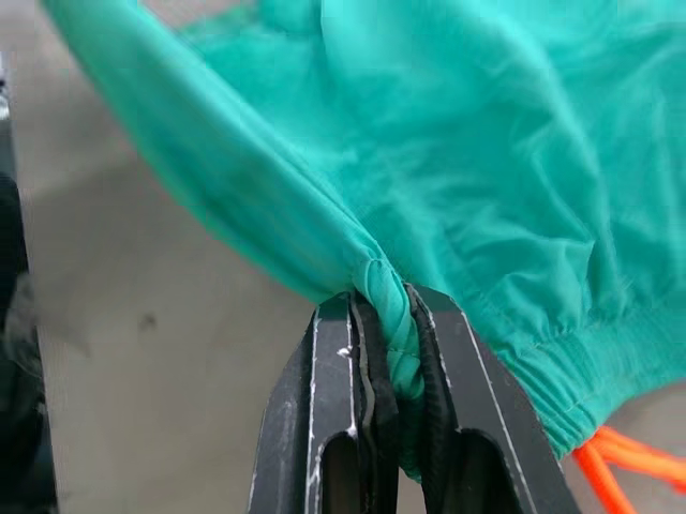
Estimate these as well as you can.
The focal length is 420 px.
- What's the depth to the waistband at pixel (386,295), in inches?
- 3.1 inches
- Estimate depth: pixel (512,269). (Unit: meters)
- 0.112 meters
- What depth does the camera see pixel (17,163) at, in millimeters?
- 257 millimeters
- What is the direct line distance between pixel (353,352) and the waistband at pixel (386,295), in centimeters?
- 1.5 centimeters
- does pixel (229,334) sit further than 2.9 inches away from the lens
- yep
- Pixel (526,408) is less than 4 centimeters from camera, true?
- nope
